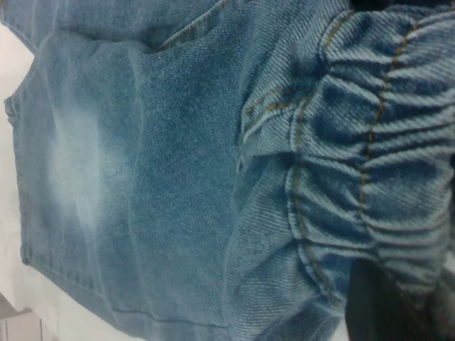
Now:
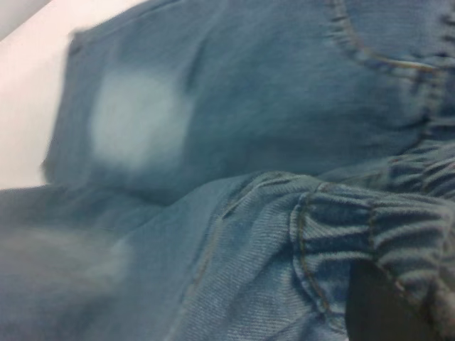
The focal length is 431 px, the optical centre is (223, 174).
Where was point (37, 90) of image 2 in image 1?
out of view
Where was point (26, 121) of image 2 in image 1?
out of view
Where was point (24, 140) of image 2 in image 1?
out of view
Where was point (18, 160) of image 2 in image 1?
out of view
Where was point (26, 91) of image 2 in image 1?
out of view
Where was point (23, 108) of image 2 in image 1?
out of view
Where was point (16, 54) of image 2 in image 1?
out of view
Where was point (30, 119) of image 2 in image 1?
out of view
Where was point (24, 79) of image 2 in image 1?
out of view
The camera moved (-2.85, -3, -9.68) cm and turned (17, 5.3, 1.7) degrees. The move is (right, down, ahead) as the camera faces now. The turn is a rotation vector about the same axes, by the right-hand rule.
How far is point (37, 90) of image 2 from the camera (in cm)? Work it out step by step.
Match in image 1: out of view, so can't triangulate
Depth ≈ 61.5 cm
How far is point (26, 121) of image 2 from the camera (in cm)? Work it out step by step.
Match in image 1: out of view, so can't triangulate
Depth ≈ 62.6 cm
